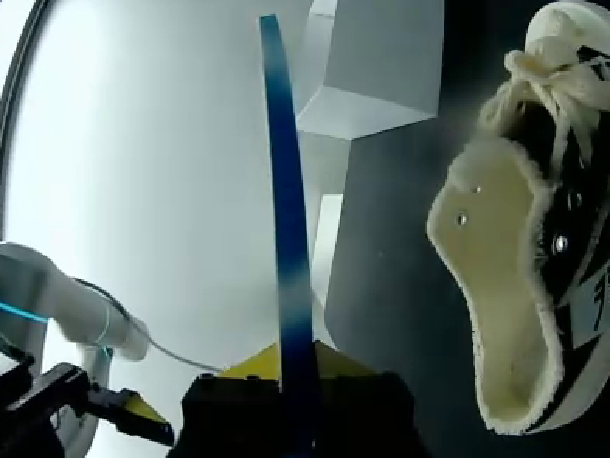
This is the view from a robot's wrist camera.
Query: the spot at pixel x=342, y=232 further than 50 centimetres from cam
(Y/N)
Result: Y
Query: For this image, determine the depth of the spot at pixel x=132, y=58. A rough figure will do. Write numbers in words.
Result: One hundred thirty-two centimetres
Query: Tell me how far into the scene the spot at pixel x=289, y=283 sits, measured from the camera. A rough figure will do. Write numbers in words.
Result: Nine centimetres
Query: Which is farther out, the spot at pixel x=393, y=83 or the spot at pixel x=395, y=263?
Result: The spot at pixel x=395, y=263
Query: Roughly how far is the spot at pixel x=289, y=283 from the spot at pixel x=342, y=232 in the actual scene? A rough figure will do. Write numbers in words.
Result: Sixty centimetres
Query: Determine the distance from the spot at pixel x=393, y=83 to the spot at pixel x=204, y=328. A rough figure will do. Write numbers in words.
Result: One hundred forty-eight centimetres
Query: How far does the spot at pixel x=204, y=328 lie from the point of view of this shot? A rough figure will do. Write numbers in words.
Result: One hundred fifty-one centimetres
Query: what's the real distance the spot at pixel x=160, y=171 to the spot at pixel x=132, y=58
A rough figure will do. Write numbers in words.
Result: Sixty-three centimetres
